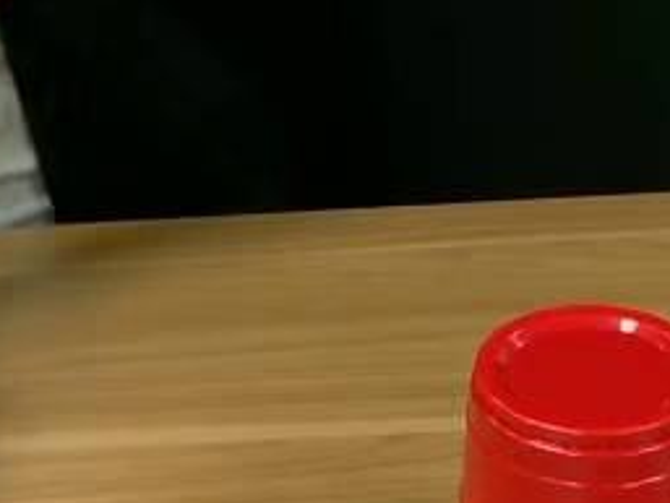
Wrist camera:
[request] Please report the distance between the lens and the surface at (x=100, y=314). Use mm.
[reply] 562 mm
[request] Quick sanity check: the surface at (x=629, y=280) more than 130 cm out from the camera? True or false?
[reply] False
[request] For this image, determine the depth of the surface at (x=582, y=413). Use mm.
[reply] 249 mm
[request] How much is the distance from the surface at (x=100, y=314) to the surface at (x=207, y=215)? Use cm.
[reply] 15.3 cm
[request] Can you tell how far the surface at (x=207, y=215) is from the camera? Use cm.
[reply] 69.8 cm
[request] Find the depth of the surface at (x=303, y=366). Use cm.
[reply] 49.3 cm
